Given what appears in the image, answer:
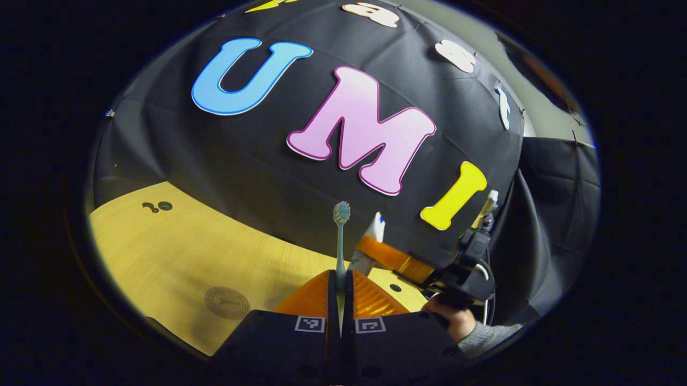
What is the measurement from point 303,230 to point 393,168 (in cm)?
35.9

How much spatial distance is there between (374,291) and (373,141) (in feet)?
1.36

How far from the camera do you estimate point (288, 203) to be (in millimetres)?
489

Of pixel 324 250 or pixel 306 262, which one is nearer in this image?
pixel 306 262

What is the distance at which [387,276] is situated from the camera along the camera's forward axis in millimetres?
639

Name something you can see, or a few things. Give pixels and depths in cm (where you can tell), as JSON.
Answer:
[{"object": "pale wooden worktop", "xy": [176, 251]}, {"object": "slim light-blue toothbrush", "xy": [340, 236]}, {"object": "round tan coaster", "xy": [227, 303], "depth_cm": 21.6}]

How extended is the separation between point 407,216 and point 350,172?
0.27 metres

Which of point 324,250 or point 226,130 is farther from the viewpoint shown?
point 324,250

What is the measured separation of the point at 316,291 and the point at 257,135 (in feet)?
1.40

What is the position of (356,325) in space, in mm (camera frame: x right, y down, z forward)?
(7, 70, 59)

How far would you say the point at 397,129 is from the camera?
42.8cm

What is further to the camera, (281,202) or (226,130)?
(281,202)

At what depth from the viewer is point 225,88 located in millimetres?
288

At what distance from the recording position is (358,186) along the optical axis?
48.4 centimetres

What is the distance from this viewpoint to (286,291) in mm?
350

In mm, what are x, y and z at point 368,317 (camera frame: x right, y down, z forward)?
(13, 69, 65)

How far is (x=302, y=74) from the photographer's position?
325mm

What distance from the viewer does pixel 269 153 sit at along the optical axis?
1.340ft
